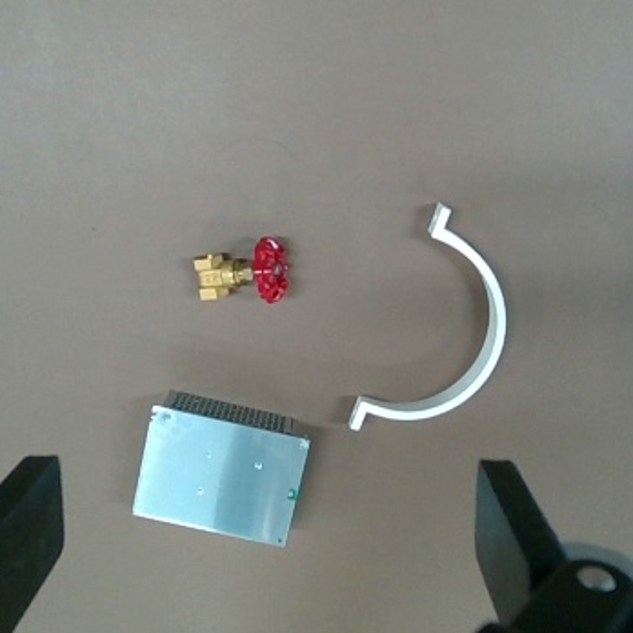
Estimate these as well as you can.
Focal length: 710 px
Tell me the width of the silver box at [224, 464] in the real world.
12.8 centimeters
